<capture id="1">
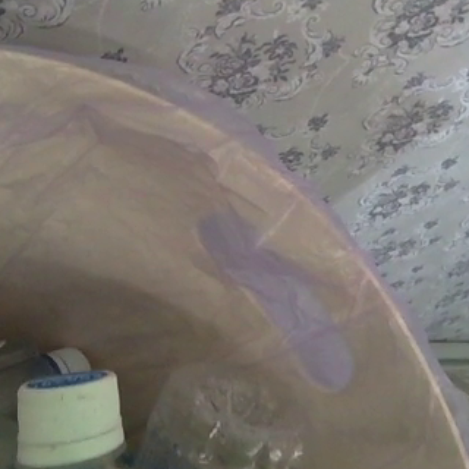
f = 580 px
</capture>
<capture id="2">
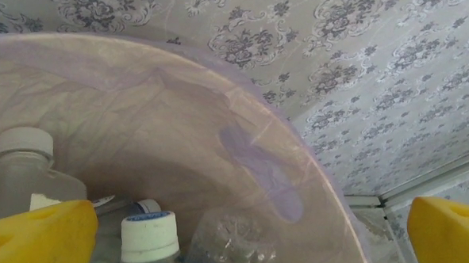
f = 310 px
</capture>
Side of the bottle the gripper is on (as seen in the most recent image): right
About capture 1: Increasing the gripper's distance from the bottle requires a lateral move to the right.
